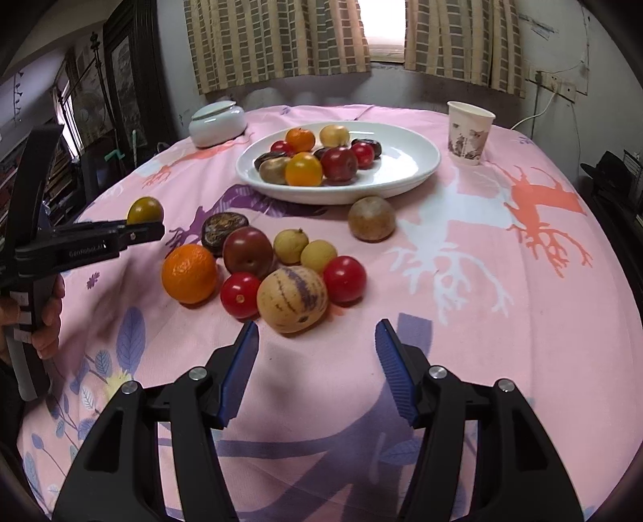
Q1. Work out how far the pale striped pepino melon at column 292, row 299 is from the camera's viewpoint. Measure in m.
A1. 0.127

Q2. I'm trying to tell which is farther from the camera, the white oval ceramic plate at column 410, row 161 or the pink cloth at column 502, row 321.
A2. white oval ceramic plate

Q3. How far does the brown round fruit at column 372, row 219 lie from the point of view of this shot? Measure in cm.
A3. 19.1

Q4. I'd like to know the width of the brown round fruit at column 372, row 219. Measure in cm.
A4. 4.0

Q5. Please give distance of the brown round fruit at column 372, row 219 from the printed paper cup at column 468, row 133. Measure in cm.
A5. 22.0

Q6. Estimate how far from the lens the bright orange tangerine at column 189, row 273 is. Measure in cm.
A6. 15.5

